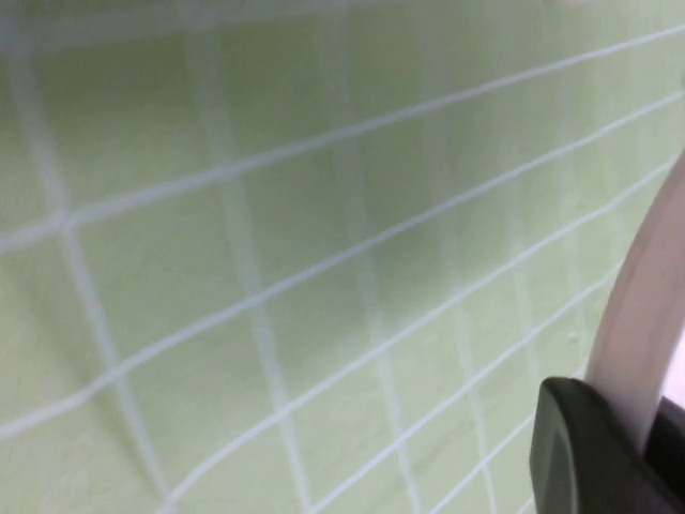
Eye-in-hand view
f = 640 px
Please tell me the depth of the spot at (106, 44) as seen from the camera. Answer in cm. 18.2 cm.
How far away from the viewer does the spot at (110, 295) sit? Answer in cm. 18.8 cm.
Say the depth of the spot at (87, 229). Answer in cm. 18.3 cm.
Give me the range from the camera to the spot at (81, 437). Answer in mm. 185 mm.
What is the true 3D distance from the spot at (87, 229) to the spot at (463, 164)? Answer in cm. 17.4 cm.
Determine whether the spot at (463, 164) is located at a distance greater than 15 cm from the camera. Yes.
